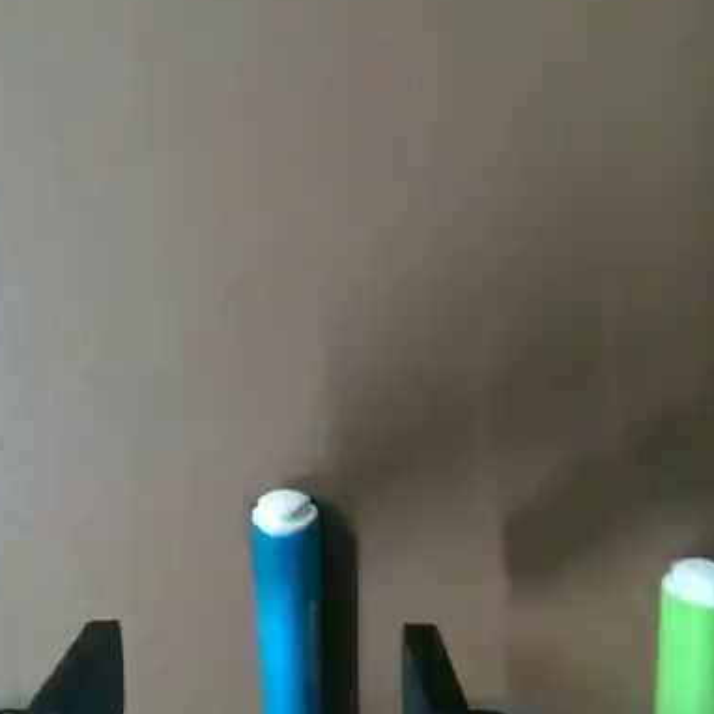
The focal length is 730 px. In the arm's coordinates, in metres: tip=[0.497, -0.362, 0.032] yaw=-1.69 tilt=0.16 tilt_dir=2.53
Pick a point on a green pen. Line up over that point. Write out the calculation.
Green pen: at (696, 673)
Spot straight below the gripper: (273, 612)
Offset right in the image ≈ 0.097 m
Offset up in the image ≈ -0.013 m
Image right, in the arm's axes = (cos(yaw), sin(yaw)) = (cos(-1.69), sin(-1.69)) = (-0.119, -0.993)
Image up, in the arm's axes = (-sin(yaw), cos(yaw)) = (0.993, -0.119)
Move = offset right × image right + offset up × image up = 0.097 × (-0.119, -0.993) + (-0.013) × (0.993, -0.119) = (-0.024, -0.095) m
Target = tip + move = (0.497, -0.362) + (-0.024, -0.095) = (0.473, -0.457) m
Length of the move = √((-0.024)² + (-0.095)²) = 0.098 m
Already lined up (within 0.02 m)? 0.098 ≥ 0.02, so no
